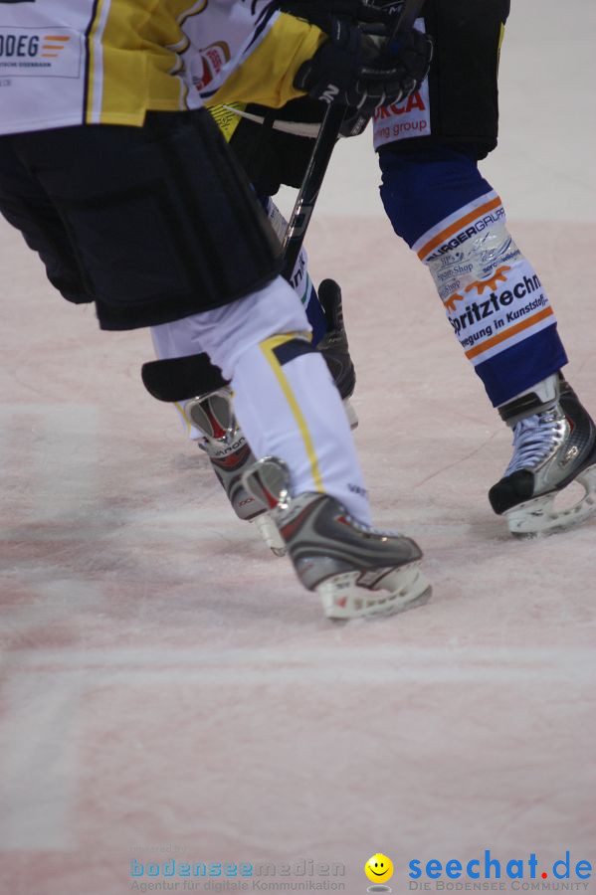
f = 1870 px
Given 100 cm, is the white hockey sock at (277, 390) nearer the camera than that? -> No.
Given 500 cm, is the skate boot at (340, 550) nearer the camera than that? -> Yes.
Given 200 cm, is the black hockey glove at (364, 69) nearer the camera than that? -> No.
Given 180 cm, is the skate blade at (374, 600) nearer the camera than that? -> No.
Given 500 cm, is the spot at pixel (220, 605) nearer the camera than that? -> Yes.
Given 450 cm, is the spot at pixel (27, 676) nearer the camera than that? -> Yes.
